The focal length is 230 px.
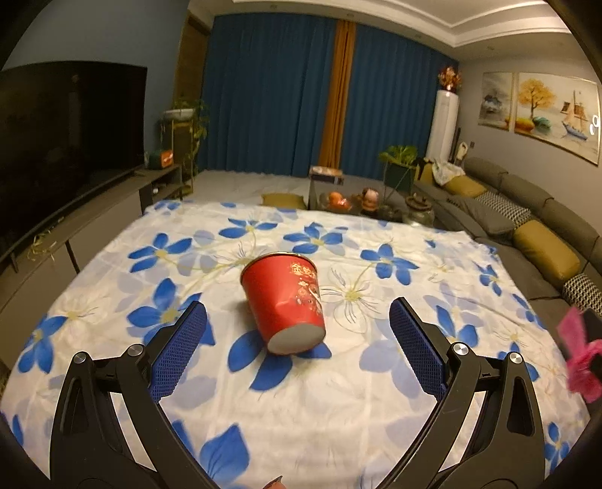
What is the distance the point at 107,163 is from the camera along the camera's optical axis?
103.9 cm

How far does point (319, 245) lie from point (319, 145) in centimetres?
280.4

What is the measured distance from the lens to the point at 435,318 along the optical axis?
0.240m

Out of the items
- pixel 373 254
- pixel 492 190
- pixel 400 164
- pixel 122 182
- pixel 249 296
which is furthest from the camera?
pixel 492 190

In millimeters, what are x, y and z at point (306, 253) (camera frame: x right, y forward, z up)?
(13, 338, -20)

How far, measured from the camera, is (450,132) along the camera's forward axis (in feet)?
7.765

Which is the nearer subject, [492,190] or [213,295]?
[213,295]

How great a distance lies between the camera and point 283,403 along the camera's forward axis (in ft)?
0.482

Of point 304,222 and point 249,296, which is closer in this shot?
point 249,296

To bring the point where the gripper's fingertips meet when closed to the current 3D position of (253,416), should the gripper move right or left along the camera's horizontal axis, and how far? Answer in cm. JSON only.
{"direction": "left", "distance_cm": 3.4}

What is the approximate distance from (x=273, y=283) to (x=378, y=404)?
14.3 cm

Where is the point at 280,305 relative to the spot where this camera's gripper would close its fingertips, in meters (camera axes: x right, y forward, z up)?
(-0.014, 0.049, -0.018)

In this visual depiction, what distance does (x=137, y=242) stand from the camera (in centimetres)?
30.2

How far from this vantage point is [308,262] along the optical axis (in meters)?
0.235

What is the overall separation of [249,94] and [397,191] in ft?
8.013

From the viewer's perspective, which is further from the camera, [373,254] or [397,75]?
[397,75]

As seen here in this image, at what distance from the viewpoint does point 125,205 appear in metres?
1.086

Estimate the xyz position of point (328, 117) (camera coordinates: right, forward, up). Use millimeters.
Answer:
(391, 2677, 1595)

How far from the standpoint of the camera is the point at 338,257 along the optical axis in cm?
33.9

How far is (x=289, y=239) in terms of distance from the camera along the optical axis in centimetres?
36.9

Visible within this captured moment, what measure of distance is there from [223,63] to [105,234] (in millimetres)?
2675

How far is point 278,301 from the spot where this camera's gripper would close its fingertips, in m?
0.056

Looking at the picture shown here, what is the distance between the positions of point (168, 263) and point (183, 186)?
185.4 centimetres

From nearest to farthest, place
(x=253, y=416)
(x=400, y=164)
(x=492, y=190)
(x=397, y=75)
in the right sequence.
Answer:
1. (x=253, y=416)
2. (x=400, y=164)
3. (x=492, y=190)
4. (x=397, y=75)

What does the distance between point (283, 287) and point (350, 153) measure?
3.051m

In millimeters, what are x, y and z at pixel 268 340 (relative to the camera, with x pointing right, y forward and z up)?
(-23, 169, -81)

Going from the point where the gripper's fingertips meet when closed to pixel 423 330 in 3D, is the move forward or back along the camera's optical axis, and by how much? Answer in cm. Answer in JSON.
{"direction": "back", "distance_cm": 5.4}
